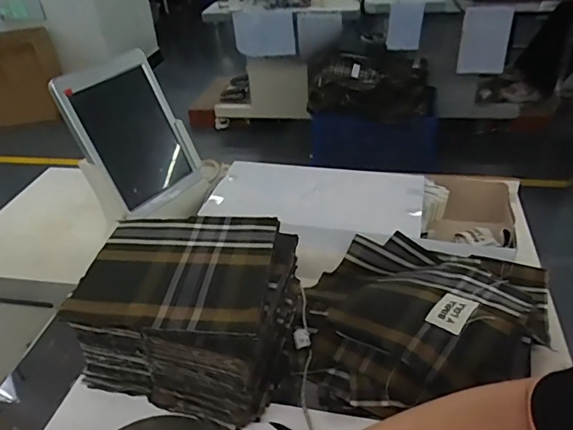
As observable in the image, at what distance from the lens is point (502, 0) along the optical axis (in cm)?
248.3

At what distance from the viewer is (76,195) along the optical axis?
2.743ft

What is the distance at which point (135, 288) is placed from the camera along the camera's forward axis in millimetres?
478

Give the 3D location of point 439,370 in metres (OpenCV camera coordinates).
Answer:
(0.143, 0.145, 0.468)

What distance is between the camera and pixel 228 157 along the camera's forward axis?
275.9 cm

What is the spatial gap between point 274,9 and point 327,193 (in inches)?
68.71

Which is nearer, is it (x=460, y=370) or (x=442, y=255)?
(x=460, y=370)

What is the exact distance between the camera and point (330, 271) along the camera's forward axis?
2.156 ft

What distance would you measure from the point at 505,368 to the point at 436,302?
0.088 meters

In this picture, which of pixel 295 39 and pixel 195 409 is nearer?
pixel 195 409

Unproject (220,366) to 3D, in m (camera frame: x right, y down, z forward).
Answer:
(-0.053, 0.122, 0.402)

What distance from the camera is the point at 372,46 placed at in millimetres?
2535

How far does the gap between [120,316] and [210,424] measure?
13.2cm

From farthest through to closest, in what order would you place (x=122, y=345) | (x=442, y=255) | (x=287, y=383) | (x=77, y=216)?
(x=77, y=216), (x=442, y=255), (x=287, y=383), (x=122, y=345)

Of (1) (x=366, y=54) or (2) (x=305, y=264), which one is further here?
(1) (x=366, y=54)

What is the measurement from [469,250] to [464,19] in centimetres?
212.8

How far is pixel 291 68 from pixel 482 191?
5.993ft

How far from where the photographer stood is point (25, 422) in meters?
0.474

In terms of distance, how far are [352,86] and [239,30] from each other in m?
0.652

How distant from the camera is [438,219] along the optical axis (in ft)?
2.339

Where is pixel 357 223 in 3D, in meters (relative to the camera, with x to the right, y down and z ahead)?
(0.113, 0.013, 0.795)

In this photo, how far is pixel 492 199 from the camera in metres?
0.722

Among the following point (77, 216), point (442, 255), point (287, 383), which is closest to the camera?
point (287, 383)
